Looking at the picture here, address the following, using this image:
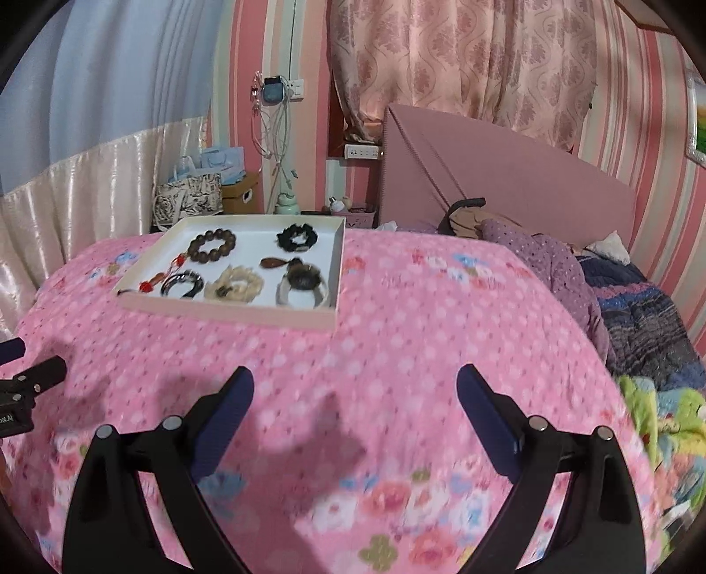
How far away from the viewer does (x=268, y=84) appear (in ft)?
2.758

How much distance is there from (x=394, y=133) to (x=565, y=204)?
1036 millimetres

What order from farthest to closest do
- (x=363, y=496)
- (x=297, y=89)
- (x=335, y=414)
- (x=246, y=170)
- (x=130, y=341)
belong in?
(x=246, y=170) > (x=297, y=89) > (x=130, y=341) > (x=335, y=414) > (x=363, y=496)

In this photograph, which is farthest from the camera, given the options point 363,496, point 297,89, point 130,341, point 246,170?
point 246,170

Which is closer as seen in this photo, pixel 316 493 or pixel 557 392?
pixel 316 493

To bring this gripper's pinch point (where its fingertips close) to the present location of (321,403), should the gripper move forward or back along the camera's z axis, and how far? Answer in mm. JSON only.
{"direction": "forward", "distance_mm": 102}

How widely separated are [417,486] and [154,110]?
938 mm

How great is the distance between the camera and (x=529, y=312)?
34.2cm

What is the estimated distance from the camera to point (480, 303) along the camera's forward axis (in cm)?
34.8

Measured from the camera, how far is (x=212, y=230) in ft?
1.544

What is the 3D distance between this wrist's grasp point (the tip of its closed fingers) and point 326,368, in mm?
143

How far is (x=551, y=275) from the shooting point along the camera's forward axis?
77.2cm

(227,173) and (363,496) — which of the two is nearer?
(363,496)

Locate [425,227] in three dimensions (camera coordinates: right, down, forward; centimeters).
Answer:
(31.2, -27.0, 112.8)

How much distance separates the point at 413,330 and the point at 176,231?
1.510 feet

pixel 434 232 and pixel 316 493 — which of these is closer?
pixel 316 493

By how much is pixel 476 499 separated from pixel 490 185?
1231mm

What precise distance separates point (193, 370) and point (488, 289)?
405 mm

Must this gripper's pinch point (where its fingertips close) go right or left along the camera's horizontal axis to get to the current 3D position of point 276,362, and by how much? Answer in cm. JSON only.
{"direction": "left", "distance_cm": 7.9}

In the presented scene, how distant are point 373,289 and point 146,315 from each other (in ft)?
1.049

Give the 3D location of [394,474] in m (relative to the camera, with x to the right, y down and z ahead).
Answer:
(0.033, 0.146, 0.177)

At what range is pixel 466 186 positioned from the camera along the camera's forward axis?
1.060 meters

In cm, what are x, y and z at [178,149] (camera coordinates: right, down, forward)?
(-73.6, -59.0, 85.8)

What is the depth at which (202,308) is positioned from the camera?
285 millimetres

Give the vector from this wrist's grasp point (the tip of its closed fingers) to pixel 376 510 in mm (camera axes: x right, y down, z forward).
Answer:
(16, 127, 24)

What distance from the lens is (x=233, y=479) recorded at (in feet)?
0.527

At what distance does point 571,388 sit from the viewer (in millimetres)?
231
